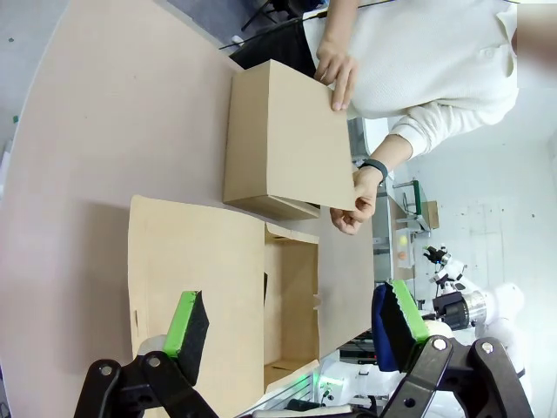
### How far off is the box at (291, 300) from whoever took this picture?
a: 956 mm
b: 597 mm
b: 597 mm

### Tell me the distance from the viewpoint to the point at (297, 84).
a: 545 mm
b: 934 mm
a: 545 mm

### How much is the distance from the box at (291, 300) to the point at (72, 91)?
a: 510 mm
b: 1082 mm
a: 510 mm

